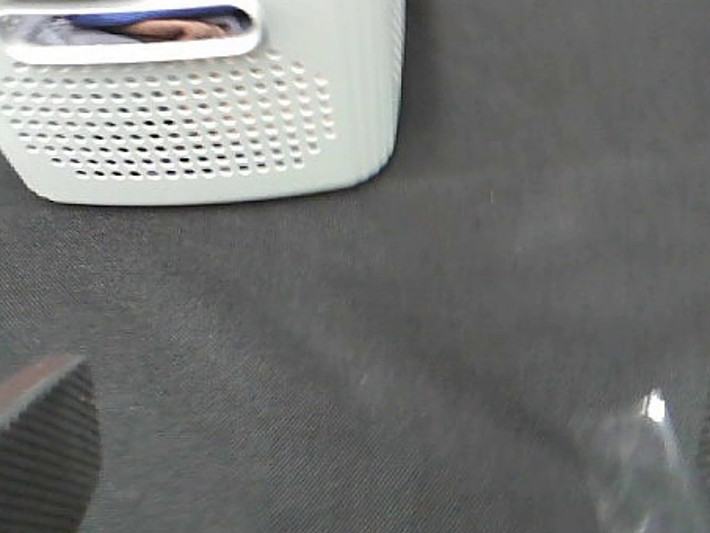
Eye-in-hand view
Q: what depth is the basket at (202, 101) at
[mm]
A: Roughly 395 millimeters from the viewpoint.
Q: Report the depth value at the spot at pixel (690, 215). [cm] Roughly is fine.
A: Maybe 43 centimeters.
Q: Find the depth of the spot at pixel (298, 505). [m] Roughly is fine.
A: Depth: 0.37 meters.
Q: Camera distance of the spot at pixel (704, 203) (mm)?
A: It's roughly 439 millimeters from the lens.
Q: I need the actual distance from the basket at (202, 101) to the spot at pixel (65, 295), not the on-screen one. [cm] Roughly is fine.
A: Best guess: 14 centimeters.
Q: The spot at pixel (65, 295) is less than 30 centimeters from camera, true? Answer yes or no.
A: no
